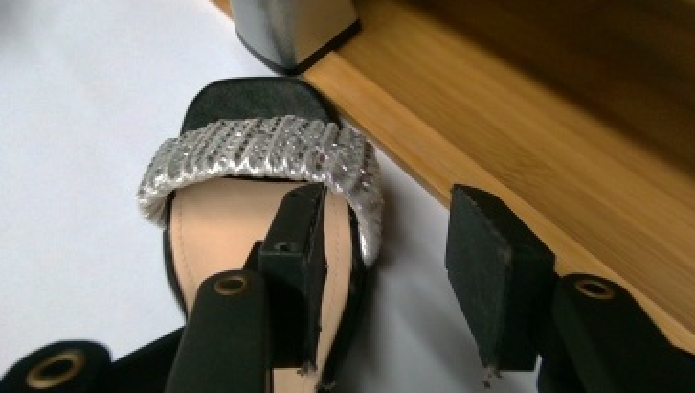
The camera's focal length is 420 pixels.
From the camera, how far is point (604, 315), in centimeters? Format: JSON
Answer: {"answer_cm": 6.3}
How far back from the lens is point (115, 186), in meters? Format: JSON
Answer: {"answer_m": 0.204}
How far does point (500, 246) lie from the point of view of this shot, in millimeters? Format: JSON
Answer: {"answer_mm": 77}
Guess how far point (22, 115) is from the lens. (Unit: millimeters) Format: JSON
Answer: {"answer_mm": 234}
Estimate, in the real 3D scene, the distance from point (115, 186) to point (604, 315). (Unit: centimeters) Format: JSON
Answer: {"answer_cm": 20.9}
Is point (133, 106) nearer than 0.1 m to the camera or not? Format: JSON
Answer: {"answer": false}
